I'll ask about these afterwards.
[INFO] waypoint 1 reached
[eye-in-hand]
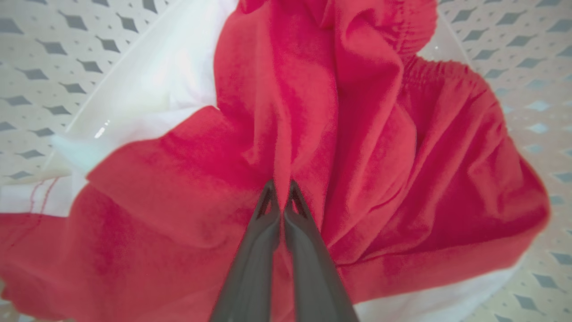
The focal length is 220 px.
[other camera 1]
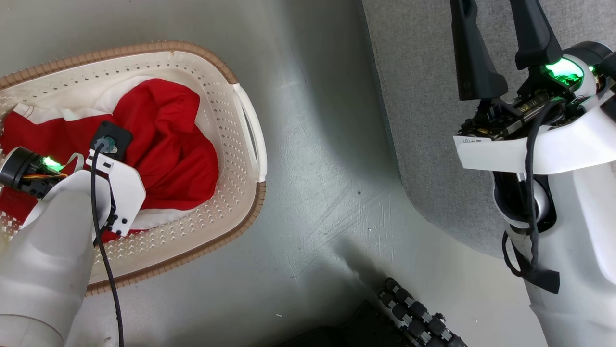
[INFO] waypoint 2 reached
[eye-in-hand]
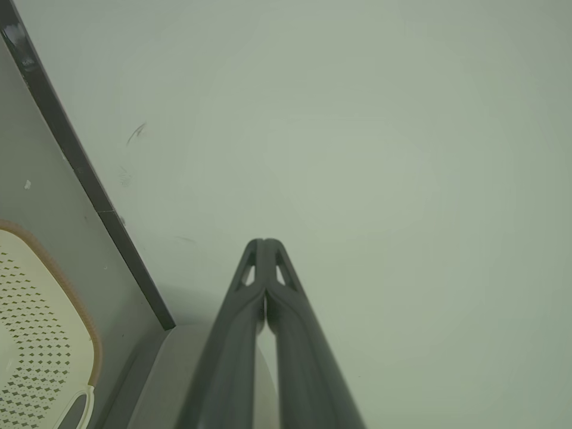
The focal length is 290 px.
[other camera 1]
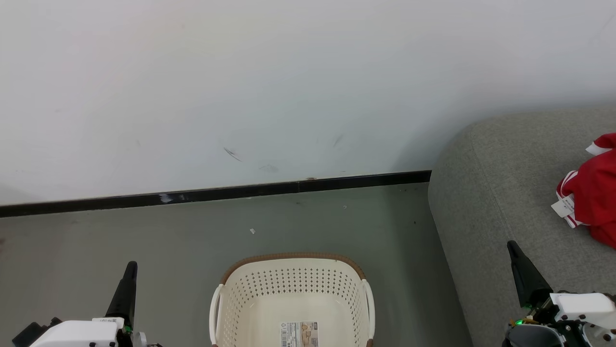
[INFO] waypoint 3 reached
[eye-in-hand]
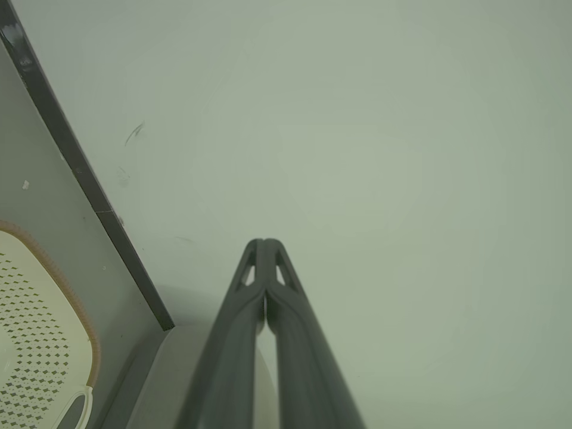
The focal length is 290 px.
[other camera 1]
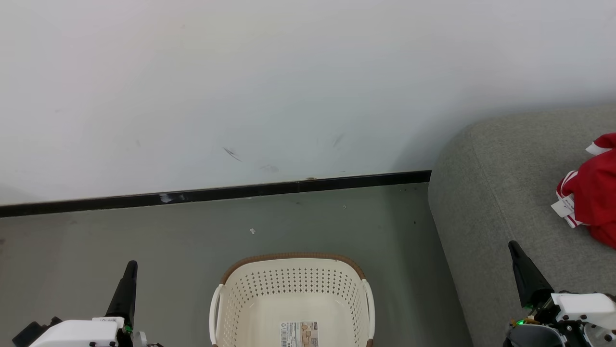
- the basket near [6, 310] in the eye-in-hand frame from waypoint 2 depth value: 386 millimetres
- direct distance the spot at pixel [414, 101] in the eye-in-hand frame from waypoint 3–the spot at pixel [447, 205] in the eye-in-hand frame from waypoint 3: 202 millimetres
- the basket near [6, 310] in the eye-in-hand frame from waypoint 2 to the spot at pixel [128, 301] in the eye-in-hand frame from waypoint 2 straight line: 371 millimetres
